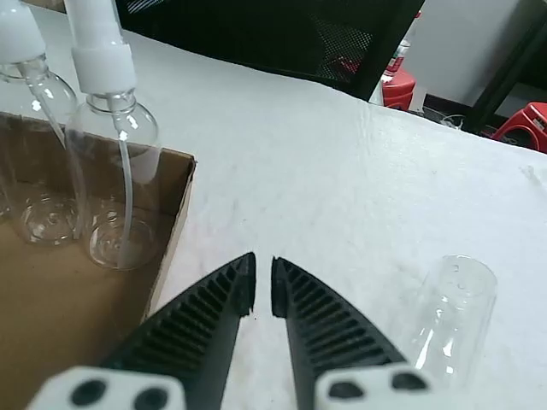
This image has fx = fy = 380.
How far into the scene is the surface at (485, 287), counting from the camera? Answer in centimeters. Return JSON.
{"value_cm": 28.2}

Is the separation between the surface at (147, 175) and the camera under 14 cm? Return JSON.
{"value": false}

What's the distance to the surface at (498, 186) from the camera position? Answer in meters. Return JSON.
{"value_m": 0.385}

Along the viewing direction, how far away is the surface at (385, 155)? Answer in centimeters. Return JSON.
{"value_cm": 37.7}

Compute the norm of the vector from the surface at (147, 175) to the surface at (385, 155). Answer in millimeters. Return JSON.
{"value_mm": 255}

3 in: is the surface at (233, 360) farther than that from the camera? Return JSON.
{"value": true}

